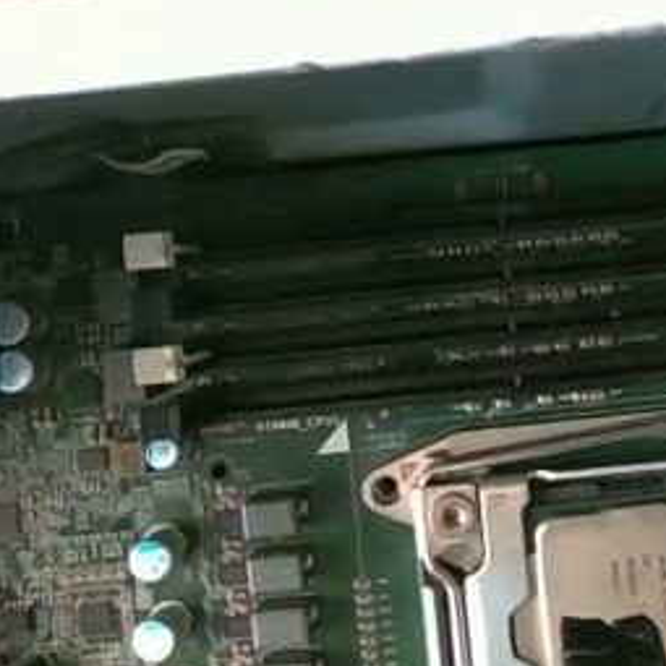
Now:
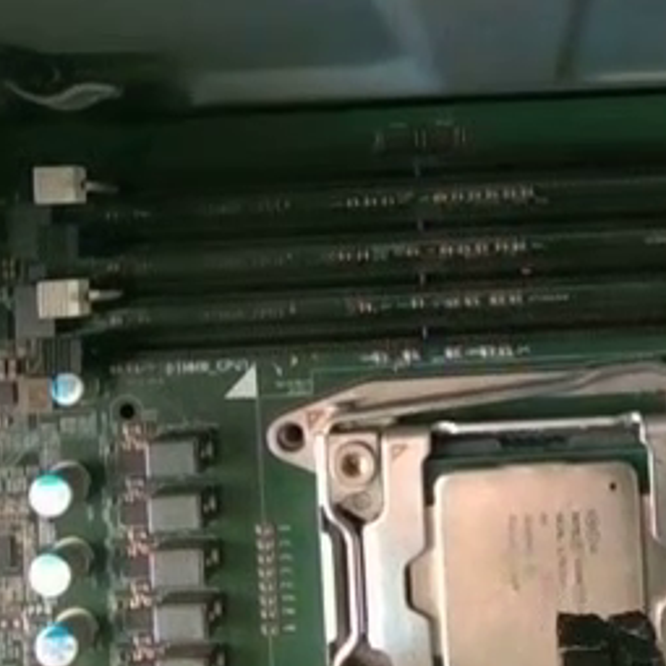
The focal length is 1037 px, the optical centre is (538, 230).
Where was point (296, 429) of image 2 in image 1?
[390, 482]
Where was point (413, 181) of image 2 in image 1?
[498, 229]
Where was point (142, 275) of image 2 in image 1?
[229, 335]
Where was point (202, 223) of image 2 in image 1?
[287, 279]
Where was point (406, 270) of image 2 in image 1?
[493, 318]
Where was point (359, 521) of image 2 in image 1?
[460, 572]
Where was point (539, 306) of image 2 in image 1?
[628, 348]
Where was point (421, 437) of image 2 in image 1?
[519, 485]
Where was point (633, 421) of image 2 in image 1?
out of view
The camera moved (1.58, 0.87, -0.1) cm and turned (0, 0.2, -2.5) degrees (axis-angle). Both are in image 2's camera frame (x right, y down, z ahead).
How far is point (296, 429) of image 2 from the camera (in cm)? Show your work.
Same point in image 1: (390, 482)
Lens distortion: small
With the camera's turn undone = (390, 482) rotated by (0, -0.2, 2.5) degrees = (375, 475)
Parallax in x = 375 - 296 = 79 px
Pixels from centre = 375 - 538 = -163 px
Depth = (focal length * move right - pixels from centre * move ahead) / parallax = (1037 * 1.58 - (-163) * (-0.1)) / 79 = (1638.46 - 16.3) / 79 = 1622.16 / 79 = 20.5 cm
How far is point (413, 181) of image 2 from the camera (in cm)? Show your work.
Same point in image 1: (498, 229)
Lens distortion: small
With the camera's turn undone = (498, 229) rotated by (0, -0.2, 2.5) degrees = (494, 227)
Parallax in x = 494 - 413 = 81 px
Pixels from centre = 494 - 538 = -44 px
Depth = (focal length * move right - pixels from centre * move ahead) / parallax = (1037 * 1.58 - (-44) * (-0.1)) / 81 = (1638.46 - 4.4) / 81 = 1634.06 / 81 = 20.2 cm
